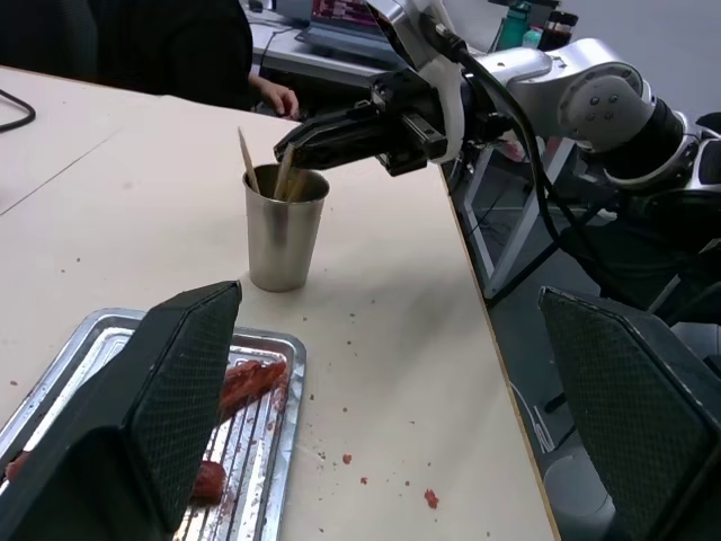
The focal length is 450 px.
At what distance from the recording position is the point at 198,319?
7.8 cm

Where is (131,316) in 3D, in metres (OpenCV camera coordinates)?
(-0.142, 0.027, 0.280)

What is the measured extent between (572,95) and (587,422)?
271 millimetres

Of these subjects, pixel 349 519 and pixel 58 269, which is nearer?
pixel 349 519

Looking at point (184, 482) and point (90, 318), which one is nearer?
point (184, 482)

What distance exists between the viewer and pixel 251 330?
28.9 cm

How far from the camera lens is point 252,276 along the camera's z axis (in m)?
0.344

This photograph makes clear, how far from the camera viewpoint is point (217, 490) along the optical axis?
0.684 feet

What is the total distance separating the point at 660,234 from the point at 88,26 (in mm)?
948

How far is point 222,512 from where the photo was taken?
0.663 ft

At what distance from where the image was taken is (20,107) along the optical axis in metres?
0.517

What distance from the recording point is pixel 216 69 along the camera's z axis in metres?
0.872

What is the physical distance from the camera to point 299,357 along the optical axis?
0.933 ft

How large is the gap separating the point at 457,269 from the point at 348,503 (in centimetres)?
25.5

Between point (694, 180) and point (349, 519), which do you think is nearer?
point (349, 519)

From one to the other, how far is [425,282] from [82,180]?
33.5cm

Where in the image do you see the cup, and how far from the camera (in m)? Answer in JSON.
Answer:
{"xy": [281, 229], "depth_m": 0.309}

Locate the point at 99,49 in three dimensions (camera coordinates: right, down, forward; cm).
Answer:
(-47.5, -41.8, 81.4)
